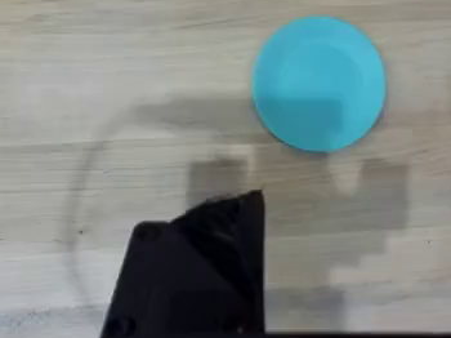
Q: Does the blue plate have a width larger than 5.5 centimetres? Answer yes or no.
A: Yes.
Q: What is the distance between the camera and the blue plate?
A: 40.4 centimetres.
